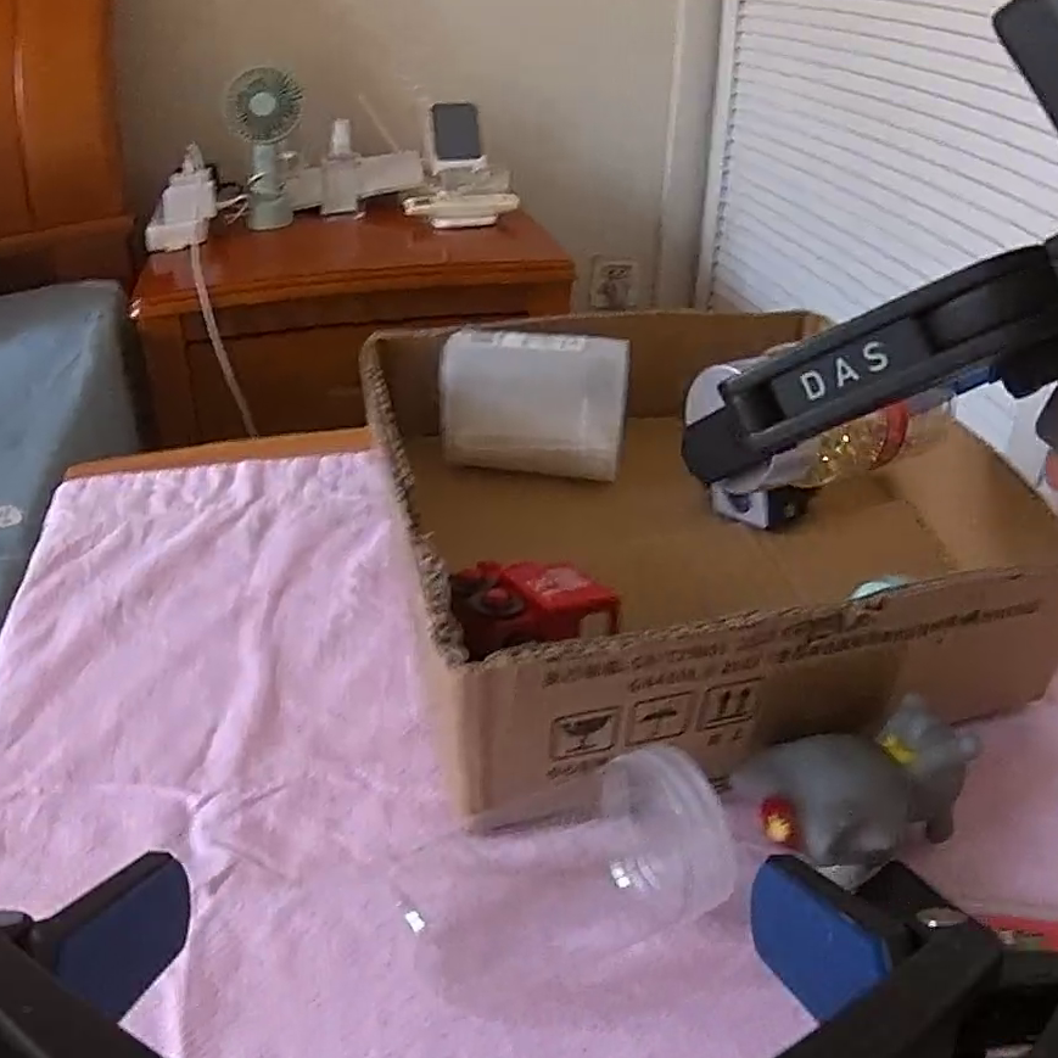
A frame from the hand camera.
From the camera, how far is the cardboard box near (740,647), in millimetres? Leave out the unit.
257
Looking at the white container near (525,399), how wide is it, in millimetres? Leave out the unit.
83
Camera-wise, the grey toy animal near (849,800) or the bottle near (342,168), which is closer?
grey toy animal
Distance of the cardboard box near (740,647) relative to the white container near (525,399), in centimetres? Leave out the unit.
18.8
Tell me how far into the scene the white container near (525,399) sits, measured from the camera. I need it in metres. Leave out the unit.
0.398
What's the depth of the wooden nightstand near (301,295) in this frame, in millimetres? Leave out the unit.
873
